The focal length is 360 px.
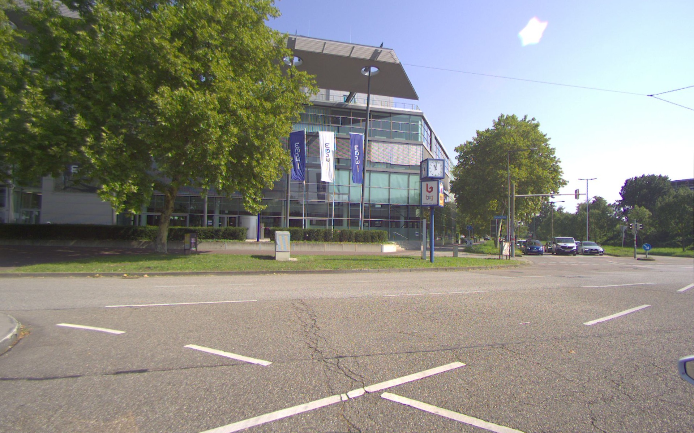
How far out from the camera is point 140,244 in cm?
2612

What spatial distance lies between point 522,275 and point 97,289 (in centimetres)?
1344

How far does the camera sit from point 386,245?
32.2 metres

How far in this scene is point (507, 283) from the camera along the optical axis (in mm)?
10399

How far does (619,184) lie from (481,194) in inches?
2342

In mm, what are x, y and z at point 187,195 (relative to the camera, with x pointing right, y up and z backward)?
(-17918, 2568, -39308)

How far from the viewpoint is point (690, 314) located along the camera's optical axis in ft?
20.9

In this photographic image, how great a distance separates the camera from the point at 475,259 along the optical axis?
1989cm

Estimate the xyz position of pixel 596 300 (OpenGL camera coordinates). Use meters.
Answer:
(5.23, -1.66, -7.54)

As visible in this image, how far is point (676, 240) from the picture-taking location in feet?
183

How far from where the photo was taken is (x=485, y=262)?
18.7 m

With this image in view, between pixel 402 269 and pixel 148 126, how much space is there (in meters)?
12.2

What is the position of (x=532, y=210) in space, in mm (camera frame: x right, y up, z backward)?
(34598, 1523, -67142)

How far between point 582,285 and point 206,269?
12402mm

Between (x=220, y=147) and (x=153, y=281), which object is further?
(x=220, y=147)

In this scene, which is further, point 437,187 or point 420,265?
point 437,187

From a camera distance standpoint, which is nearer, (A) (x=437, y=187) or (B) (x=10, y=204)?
(A) (x=437, y=187)

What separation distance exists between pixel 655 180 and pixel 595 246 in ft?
170

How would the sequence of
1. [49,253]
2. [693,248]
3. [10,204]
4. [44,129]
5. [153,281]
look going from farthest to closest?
[693,248]
[10,204]
[49,253]
[44,129]
[153,281]

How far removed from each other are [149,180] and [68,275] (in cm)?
539

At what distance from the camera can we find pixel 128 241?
25960 mm

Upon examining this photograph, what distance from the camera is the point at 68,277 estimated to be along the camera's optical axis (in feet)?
37.4

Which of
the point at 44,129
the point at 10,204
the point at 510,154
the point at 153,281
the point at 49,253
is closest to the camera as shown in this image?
the point at 153,281
